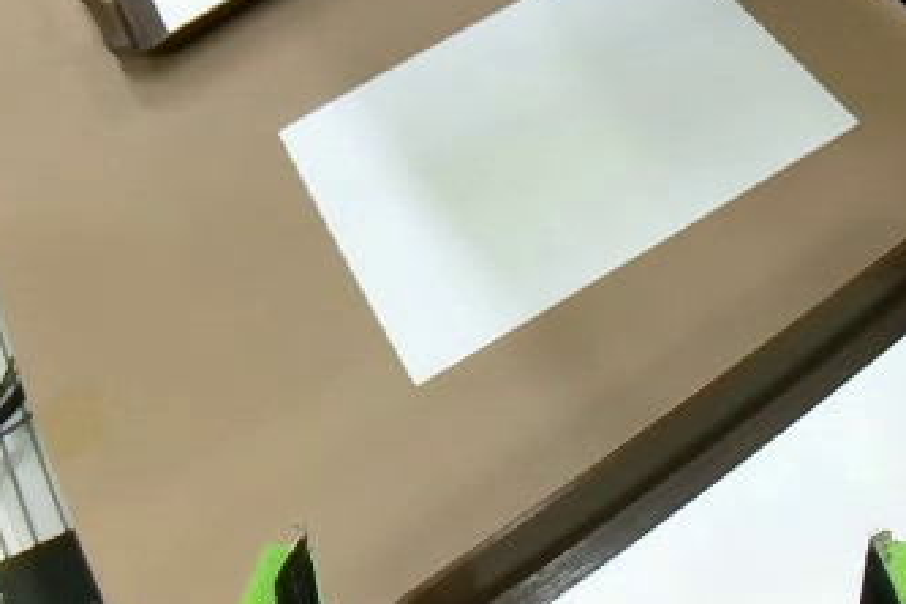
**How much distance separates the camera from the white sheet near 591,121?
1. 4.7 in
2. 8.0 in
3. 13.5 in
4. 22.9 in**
4

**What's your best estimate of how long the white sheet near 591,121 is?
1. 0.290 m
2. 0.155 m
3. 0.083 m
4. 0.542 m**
1

